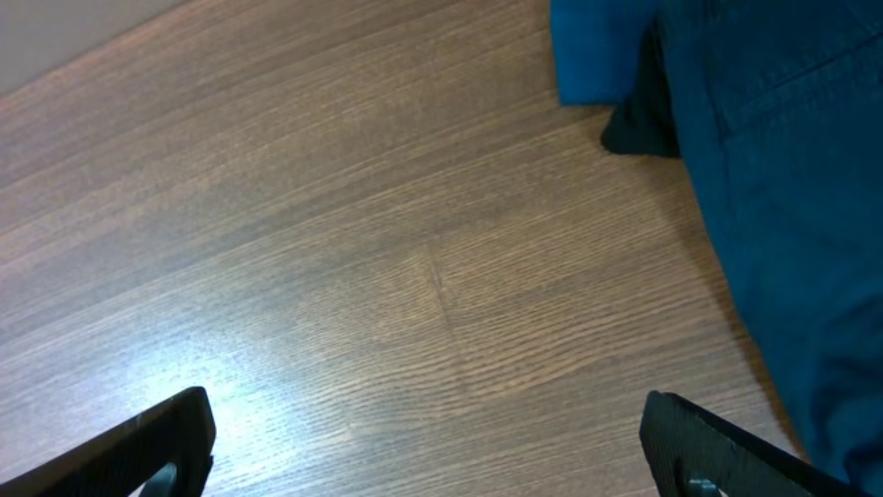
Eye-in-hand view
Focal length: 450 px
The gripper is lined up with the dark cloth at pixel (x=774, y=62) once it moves 17 centimeters to the right and 6 centimeters up.
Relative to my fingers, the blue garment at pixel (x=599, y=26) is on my right.
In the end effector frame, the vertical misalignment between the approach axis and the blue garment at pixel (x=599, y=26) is 8 centimeters up.
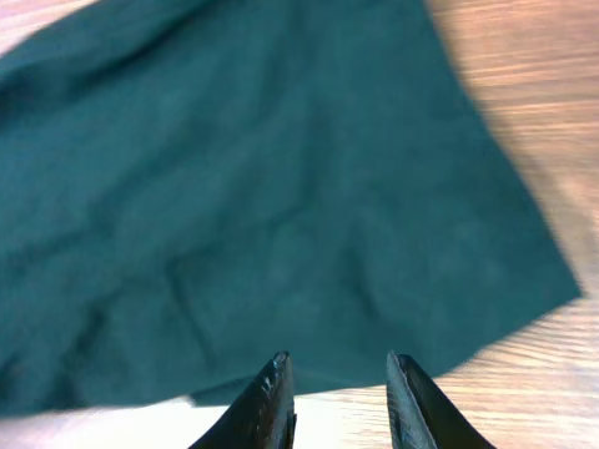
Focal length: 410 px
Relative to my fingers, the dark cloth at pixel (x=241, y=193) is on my left.
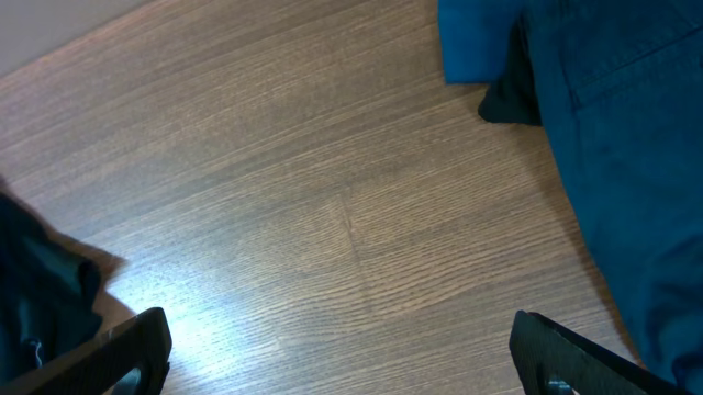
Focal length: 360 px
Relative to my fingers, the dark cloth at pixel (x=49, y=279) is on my left.
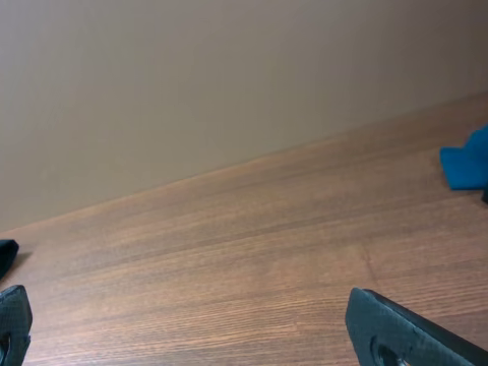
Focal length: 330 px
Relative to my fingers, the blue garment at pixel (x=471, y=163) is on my right.
